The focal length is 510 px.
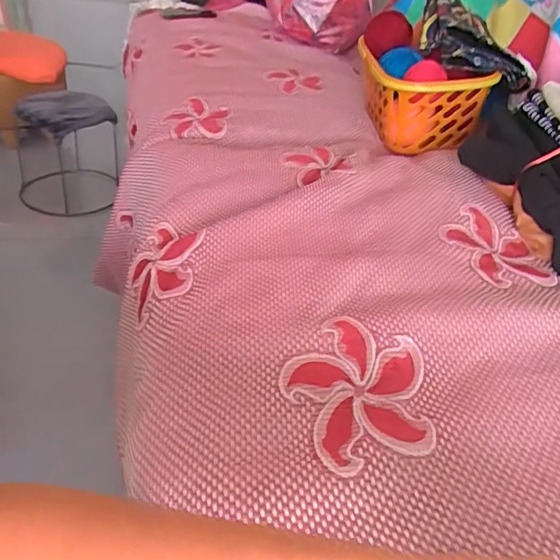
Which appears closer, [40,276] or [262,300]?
[262,300]

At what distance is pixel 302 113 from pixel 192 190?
0.39m

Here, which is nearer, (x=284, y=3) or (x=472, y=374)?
(x=472, y=374)

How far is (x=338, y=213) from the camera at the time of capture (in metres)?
0.65

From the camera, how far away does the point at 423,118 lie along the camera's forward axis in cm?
92.2

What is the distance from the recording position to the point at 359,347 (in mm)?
466

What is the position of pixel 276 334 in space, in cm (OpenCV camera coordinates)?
(-0.4, 5.1, 48.4)

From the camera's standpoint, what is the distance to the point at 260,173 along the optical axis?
2.487ft

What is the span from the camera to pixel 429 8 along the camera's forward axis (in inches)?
39.46

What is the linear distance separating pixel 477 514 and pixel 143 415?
286 mm

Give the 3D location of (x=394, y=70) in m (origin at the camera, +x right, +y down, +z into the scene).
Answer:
(0.226, -0.414, 1.016)

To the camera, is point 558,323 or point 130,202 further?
point 130,202

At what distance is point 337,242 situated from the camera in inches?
23.70

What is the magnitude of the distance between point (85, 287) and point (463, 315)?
0.99m

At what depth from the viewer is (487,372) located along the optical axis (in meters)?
0.46

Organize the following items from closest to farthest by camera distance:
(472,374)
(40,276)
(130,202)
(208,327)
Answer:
(472,374) → (208,327) → (130,202) → (40,276)

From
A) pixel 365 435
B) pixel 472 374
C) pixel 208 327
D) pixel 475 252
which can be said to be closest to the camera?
pixel 365 435

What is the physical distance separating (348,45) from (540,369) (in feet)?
4.23

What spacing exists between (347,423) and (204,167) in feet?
1.64

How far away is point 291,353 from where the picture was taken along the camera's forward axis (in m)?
0.47

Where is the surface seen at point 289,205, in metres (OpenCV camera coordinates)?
(0.013, -0.097, 0.669)

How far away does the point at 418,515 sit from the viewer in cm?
35.6

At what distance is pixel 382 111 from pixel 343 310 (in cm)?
59.8
